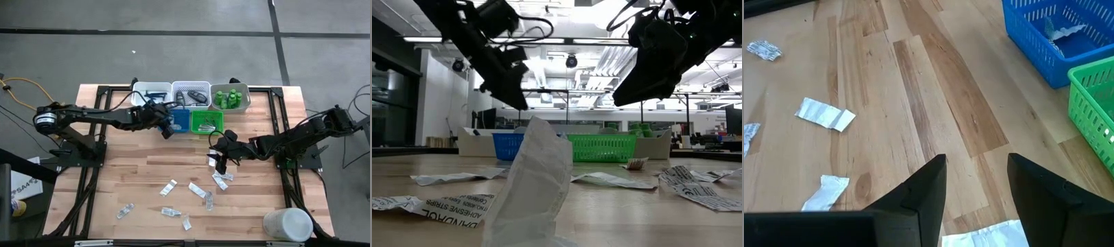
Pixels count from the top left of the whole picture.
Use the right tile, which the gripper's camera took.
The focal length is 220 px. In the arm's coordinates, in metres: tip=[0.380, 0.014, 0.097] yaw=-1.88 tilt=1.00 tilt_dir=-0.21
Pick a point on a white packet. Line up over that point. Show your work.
White packet: at (986, 235)
Where the gripper would land: (990, 216)
Offset right in the picture ≈ -0.005 m
Offset up in the picture ≈ -0.015 m
Picture right, in the arm's axes = (cos(yaw), sin(yaw)) = (cos(-1.88), sin(-1.88)) = (-0.304, -0.953)
Picture up, in the arm's axes = (-sin(yaw), cos(yaw)) = (0.953, -0.304)
Move = offset right × picture right + offset up × picture up = -0.005 × (-0.304, -0.953) + (-0.015) × (0.953, -0.304) = (-0.013, 0.009) m
Goal = tip + move = (0.380, 0.014) + (-0.013, 0.009) = (0.367, 0.023) m
Length of the move = √((-0.013)² + 0.009²) = 0.016 m
Lined up to begin with (within 0.02 m)? 0.016 < 0.02, so yes
